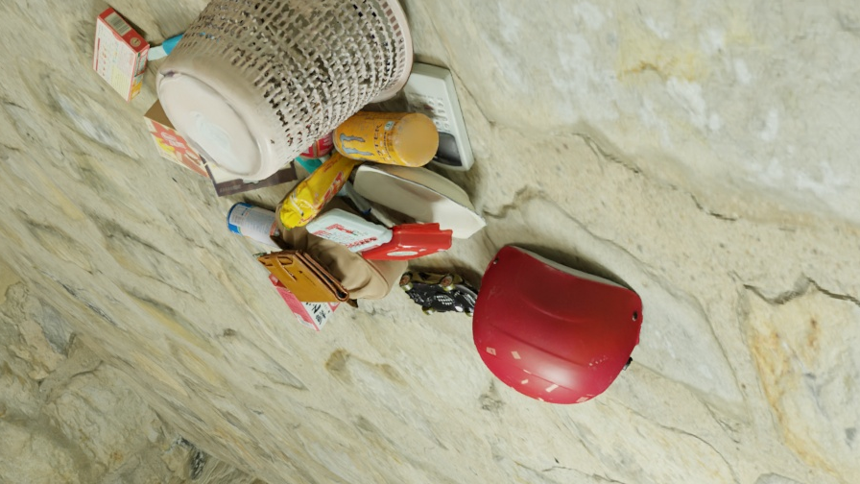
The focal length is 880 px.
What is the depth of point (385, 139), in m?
0.97
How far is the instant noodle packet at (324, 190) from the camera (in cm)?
110.2
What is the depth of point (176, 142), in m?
1.22
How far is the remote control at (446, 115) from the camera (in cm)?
96.9
